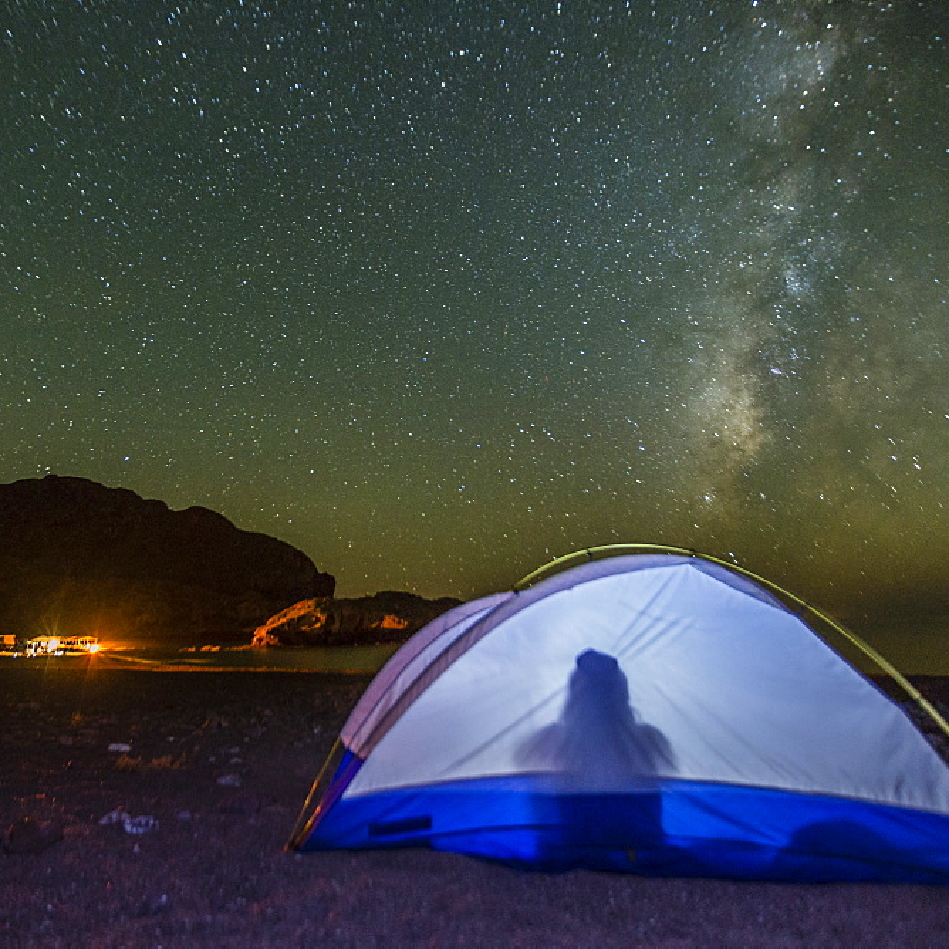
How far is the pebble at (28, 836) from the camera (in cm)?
543.8
